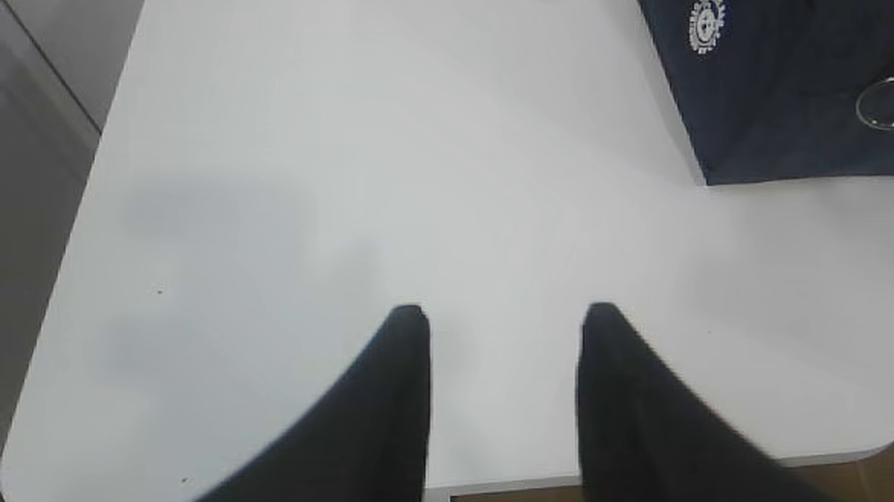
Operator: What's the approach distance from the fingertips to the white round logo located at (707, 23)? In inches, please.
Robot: 11.6 in forward.
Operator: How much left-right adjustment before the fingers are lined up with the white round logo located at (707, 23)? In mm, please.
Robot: 111 mm to the right or so.
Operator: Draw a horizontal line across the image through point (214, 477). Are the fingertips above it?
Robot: Yes.
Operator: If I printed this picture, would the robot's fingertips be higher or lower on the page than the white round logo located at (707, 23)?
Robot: In the picture, the robot's fingertips appear lower than the white round logo located at (707, 23).
